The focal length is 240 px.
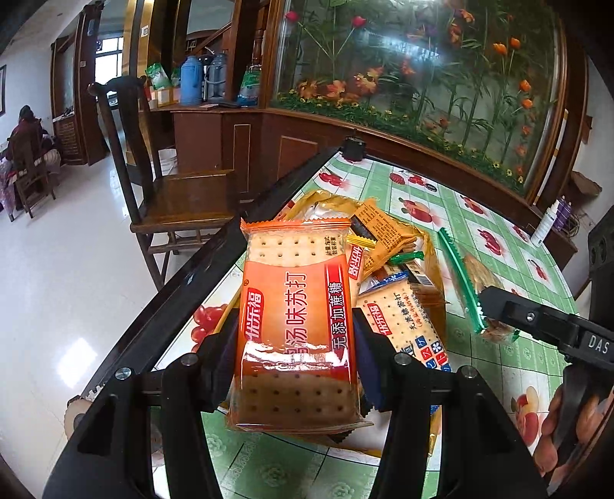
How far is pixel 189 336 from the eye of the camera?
0.18 metres

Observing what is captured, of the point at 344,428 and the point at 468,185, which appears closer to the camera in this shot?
the point at 344,428

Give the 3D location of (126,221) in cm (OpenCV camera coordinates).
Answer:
(-126.8, -22.9, 144.7)

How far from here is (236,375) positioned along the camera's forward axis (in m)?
0.09

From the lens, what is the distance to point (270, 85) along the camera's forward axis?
45.27 inches

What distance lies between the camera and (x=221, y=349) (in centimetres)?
8.3

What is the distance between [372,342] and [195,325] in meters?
0.16

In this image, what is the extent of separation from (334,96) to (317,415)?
139.2 centimetres

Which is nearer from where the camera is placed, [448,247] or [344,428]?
[344,428]

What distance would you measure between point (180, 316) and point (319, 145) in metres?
1.28

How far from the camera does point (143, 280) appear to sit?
1.09m

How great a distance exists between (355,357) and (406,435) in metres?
0.05

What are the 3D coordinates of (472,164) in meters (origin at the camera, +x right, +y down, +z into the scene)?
(1.041, -0.506, 1.020)

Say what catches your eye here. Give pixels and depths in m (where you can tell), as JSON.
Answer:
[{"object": "white bottle", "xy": [545, 227]}, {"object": "orange soda cracker pack", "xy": [296, 307], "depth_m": 0.106}, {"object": "wooden chair", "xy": [169, 191], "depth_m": 0.875}, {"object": "round cracker pack", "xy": [476, 283], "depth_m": 0.116}]

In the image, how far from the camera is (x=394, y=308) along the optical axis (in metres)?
0.17

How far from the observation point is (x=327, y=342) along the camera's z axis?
0.10 m

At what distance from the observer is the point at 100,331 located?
816 millimetres
